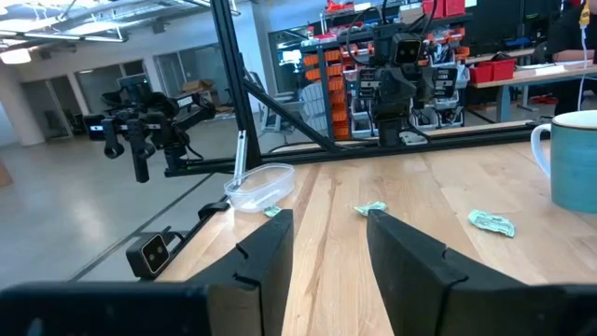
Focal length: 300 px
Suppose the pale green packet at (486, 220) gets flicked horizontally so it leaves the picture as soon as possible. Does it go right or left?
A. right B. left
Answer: A. right
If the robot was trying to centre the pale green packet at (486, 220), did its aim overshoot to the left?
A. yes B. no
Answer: A. yes
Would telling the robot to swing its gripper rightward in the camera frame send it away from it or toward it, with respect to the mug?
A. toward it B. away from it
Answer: A. toward it
